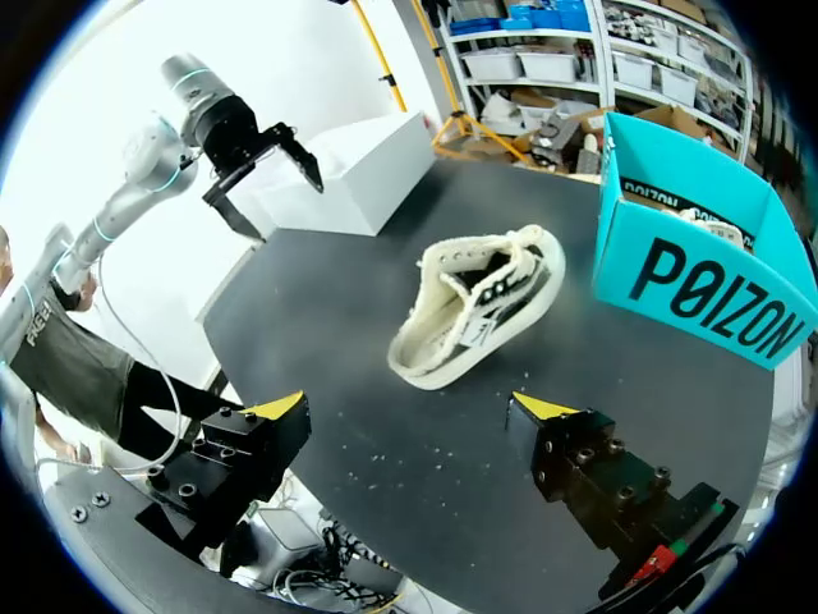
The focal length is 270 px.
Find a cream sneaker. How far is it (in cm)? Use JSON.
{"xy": [481, 303], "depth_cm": 25.4}
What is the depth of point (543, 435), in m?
0.075
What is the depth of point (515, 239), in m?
0.281
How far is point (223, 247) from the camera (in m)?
1.267
